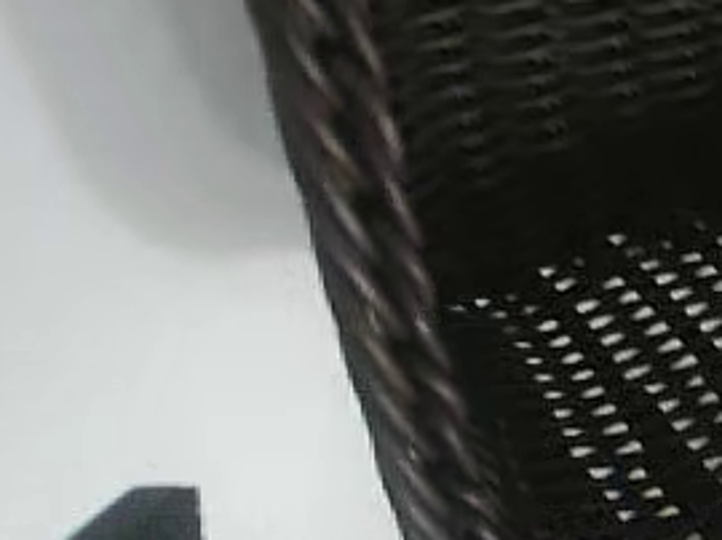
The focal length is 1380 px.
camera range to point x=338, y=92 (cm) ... 19.4
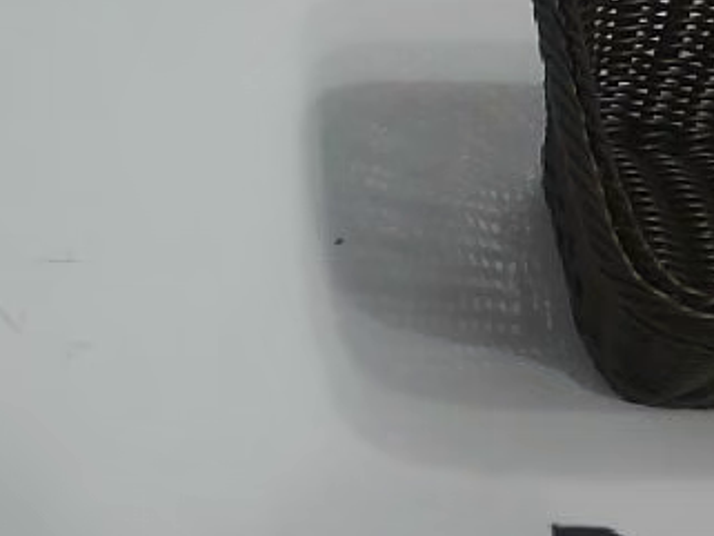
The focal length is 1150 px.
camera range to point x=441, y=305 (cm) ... 46.0
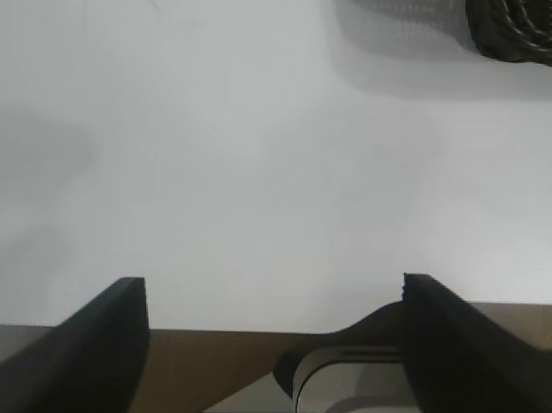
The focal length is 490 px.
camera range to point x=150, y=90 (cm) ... 33.8
